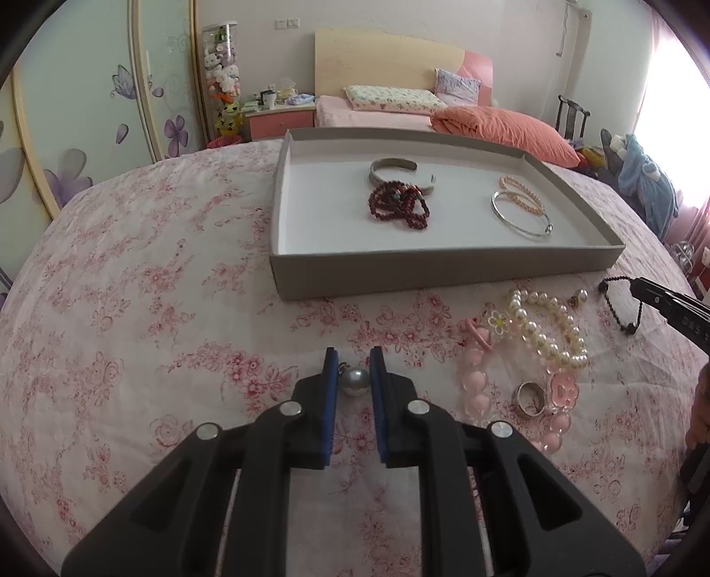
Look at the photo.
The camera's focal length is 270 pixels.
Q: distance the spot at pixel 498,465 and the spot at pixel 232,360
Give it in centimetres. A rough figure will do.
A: 12
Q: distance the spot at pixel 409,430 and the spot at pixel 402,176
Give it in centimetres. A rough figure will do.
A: 24
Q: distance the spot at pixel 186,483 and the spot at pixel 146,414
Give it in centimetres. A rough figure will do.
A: 9
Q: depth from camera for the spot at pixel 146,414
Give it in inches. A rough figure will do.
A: 4
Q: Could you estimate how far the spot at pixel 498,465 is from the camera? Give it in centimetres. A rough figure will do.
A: 5
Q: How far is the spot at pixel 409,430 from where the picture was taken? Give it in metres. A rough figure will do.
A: 0.07
